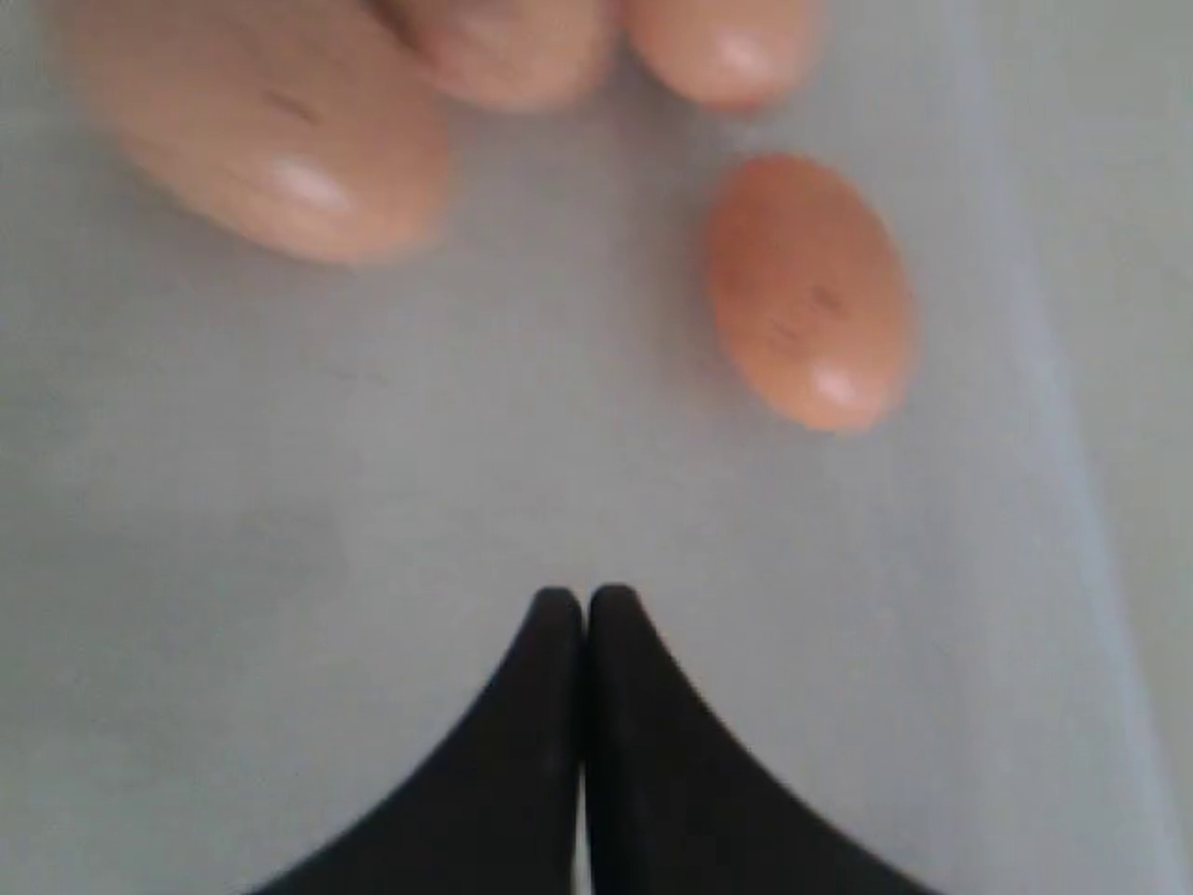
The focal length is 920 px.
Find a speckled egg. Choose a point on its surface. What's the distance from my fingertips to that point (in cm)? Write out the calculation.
Where the fingertips would meet: at (589, 653), depth ≈ 12.0 cm
Speckled egg: at (811, 288), depth ≈ 18.5 cm
Forward = object depth - fingertip depth = 18.5 - 12.0 = 6.5 cm
Right of the fingertips ≈ 4.4 cm
Down from the fingertips ≈ -5.6 cm
Distance = √(forward² + right² + down²) = √(6.5² + 4.4² + (-5.6)²) = 9.6 cm
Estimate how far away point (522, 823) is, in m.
0.068
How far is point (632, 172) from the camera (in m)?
0.216
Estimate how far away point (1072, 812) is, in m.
0.279
